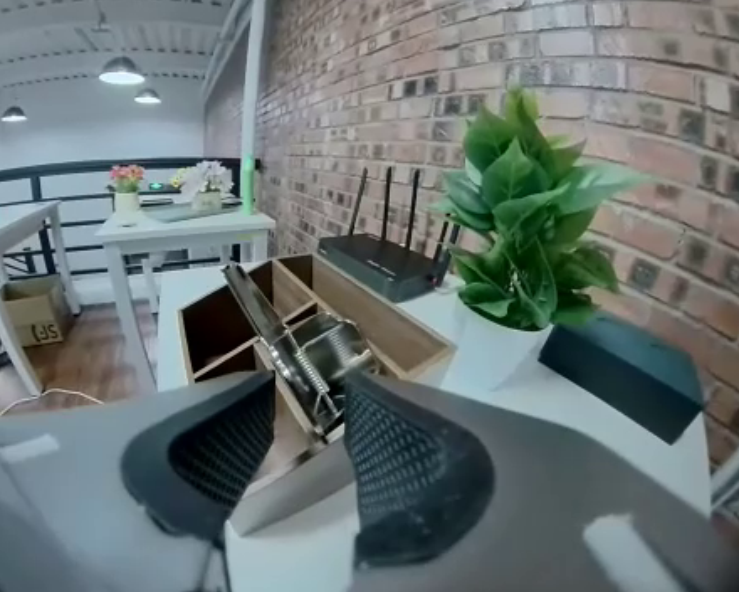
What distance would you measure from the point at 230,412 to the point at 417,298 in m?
0.422

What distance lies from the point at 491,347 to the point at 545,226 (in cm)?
12.7

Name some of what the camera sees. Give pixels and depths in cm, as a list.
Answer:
- container (405, 330): 20.5 cm

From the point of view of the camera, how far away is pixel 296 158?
1082mm

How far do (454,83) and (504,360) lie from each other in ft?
1.918

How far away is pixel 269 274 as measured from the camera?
26.0 centimetres

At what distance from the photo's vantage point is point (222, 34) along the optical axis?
1.526 meters

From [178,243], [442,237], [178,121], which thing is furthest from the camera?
[178,121]

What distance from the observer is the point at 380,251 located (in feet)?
1.815

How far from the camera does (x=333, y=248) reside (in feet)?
1.751

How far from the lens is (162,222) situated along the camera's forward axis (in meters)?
0.618

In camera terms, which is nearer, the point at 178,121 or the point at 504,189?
the point at 504,189

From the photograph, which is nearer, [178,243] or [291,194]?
[178,243]

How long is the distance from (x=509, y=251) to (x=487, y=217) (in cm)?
4.0

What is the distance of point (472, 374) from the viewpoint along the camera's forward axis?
0.291 metres

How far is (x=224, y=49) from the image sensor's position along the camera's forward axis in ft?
5.924

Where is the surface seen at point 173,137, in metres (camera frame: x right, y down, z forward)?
(-3.129, -2.546, 2.805)

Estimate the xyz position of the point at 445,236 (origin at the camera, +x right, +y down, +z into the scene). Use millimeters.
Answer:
(184, -136, 591)
